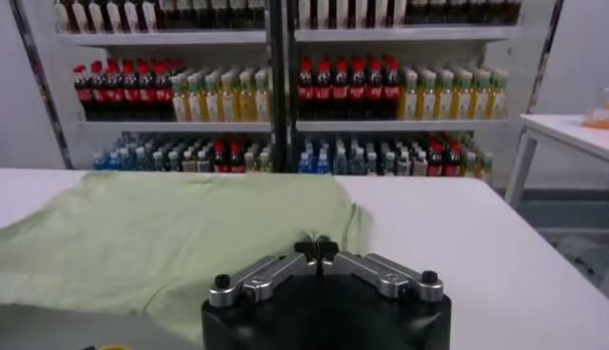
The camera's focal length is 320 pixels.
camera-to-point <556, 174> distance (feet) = 6.7
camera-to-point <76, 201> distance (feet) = 1.9
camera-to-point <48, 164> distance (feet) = 7.2
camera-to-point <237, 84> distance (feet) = 4.5
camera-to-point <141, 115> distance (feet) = 4.6
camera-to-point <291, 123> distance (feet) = 4.3
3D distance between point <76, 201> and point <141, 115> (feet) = 3.1
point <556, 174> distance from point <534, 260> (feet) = 7.0
